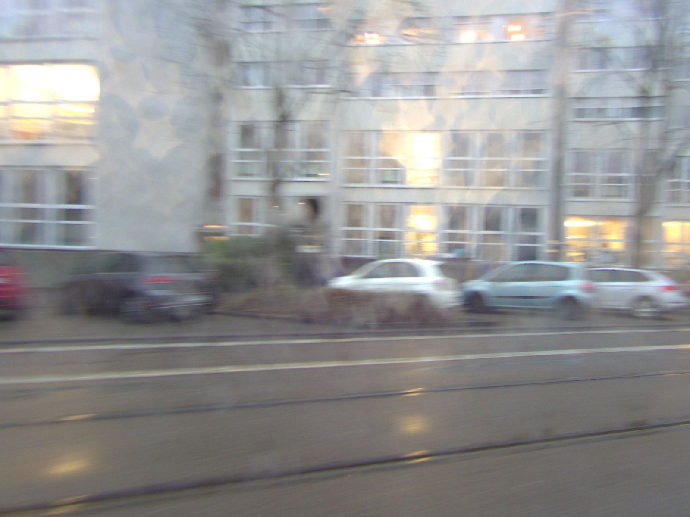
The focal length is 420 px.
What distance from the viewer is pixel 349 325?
29.0ft

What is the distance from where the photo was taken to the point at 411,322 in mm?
9093

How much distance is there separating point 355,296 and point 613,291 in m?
8.33

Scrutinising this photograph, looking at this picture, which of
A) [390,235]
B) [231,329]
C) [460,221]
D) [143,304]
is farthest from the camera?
[390,235]

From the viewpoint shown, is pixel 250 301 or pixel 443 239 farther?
pixel 443 239

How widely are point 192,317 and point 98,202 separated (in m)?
9.63

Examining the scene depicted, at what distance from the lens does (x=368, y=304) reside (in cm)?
937

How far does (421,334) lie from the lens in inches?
375

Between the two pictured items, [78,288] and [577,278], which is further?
[577,278]

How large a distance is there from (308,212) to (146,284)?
79.9 feet

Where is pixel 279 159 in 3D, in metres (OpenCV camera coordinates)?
(-1.79, -2.65, 11.92)

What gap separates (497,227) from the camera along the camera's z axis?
21.7m

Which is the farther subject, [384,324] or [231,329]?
[384,324]

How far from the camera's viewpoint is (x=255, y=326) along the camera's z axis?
8304 millimetres

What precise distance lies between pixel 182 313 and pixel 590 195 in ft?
78.1

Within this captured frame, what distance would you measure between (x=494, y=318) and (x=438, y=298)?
1.52m

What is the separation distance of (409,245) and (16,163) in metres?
17.0

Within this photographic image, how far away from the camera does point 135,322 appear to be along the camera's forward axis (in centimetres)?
830

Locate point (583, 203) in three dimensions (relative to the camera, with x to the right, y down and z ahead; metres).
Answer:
(14.10, -3.15, 24.31)

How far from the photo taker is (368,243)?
2286cm

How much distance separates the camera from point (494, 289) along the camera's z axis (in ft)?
40.2

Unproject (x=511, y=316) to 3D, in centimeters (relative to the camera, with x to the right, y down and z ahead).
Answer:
(426, 141, 1060)

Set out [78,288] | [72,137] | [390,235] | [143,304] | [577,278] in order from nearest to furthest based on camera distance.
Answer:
[143,304] → [78,288] → [577,278] → [72,137] → [390,235]
